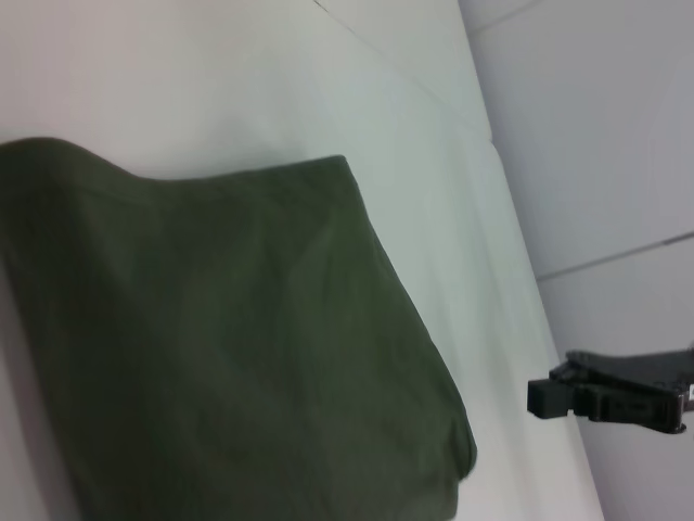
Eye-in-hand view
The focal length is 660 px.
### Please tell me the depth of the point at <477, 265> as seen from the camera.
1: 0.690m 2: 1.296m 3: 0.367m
1

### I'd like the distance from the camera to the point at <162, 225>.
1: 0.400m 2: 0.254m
2

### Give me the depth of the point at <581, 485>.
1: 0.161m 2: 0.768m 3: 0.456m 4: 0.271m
2

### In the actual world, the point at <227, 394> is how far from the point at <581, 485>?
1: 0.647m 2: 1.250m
1

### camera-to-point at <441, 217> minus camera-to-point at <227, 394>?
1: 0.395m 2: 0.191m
1

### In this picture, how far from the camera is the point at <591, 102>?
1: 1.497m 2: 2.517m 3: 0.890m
3

